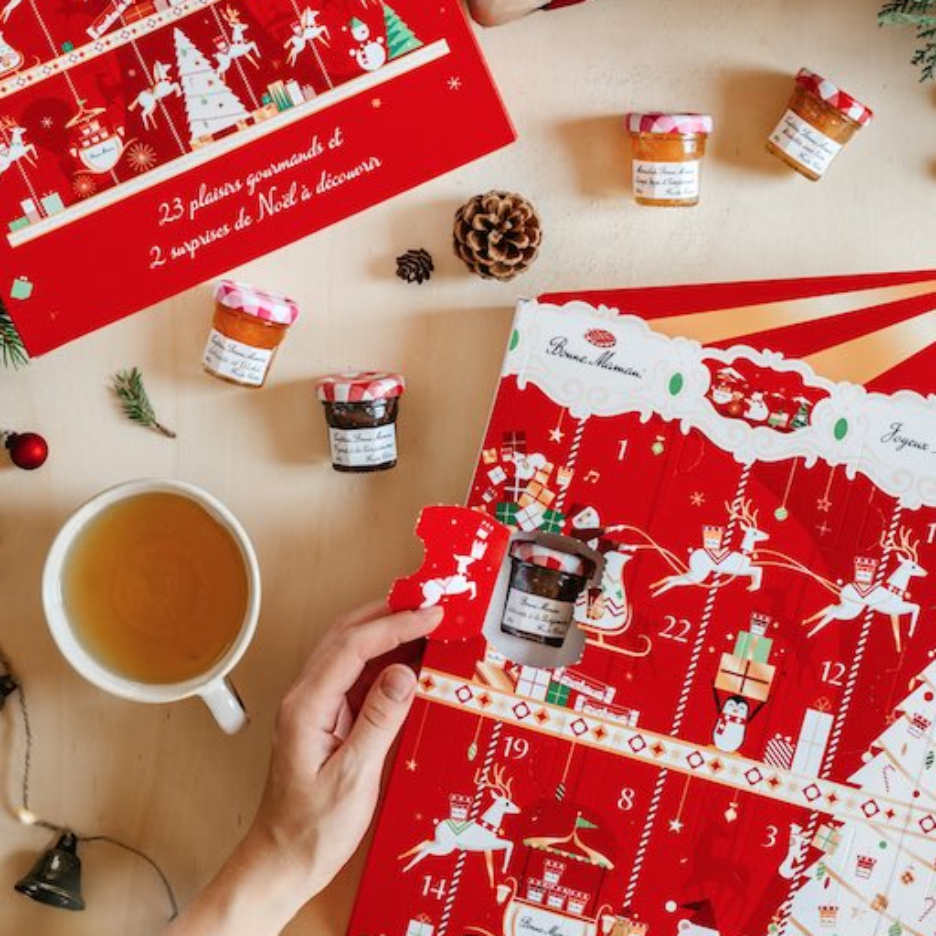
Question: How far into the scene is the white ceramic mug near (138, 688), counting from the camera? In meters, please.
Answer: ~0.844 meters

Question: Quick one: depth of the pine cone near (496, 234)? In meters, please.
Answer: ~0.878 meters

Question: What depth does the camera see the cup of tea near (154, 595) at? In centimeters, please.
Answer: ~86.2 centimeters

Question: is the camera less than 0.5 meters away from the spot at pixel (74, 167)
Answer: no

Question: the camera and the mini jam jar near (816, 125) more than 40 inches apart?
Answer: no

